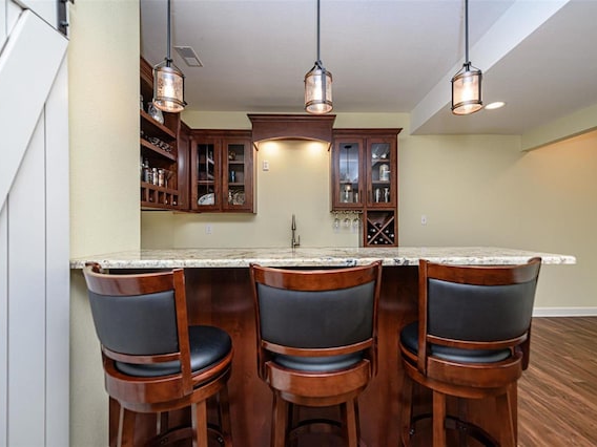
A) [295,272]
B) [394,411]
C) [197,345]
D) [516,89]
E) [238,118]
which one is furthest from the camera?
[238,118]

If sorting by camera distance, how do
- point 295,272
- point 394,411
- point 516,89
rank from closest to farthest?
point 295,272
point 394,411
point 516,89

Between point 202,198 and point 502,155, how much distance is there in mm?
3823

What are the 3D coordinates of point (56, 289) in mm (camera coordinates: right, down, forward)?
(-914, 248, 1015)

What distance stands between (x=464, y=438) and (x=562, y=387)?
54.4 inches

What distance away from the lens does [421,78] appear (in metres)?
2.77

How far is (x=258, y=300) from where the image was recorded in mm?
914

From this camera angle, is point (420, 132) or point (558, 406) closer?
point (558, 406)

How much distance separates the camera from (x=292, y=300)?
2.82 feet

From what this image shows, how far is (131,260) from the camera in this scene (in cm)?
107

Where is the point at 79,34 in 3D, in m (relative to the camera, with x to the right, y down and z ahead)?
(-0.94, -0.81, 1.16)

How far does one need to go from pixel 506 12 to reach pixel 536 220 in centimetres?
284

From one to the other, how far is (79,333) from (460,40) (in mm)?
3041

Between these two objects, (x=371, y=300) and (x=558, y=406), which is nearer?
(x=371, y=300)

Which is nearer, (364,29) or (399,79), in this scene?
(364,29)

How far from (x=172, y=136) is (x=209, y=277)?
1.63 m

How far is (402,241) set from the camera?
3681 millimetres

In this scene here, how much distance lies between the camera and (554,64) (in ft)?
6.79

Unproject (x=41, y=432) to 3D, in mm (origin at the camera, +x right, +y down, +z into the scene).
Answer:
(-907, 739, 947)

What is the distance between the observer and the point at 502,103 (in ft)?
8.91

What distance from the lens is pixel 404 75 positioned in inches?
106

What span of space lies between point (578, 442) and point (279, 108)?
3588 mm

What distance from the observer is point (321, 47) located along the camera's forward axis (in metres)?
2.25
